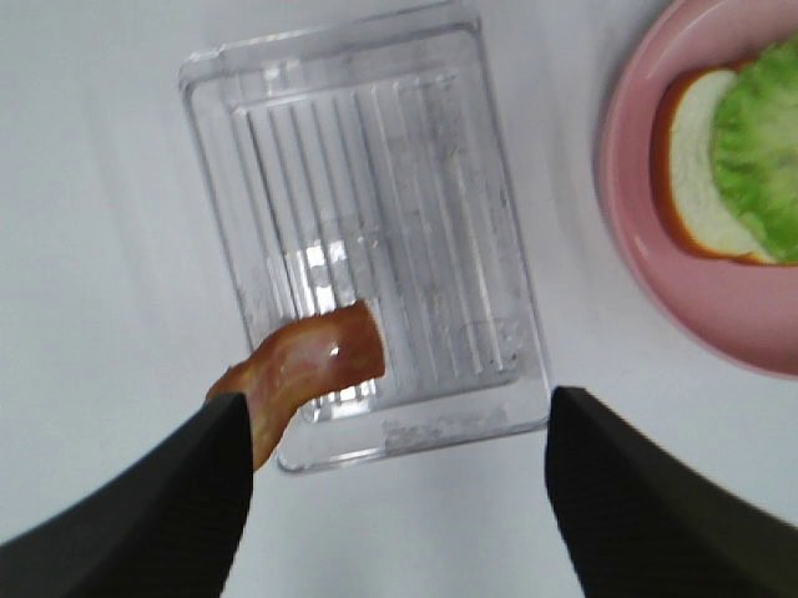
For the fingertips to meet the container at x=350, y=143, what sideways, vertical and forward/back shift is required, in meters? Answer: 0.020 left, 0.022 up and 0.217 forward
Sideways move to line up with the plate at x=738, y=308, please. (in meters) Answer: 0.177 right
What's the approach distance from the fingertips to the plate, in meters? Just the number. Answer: 0.186
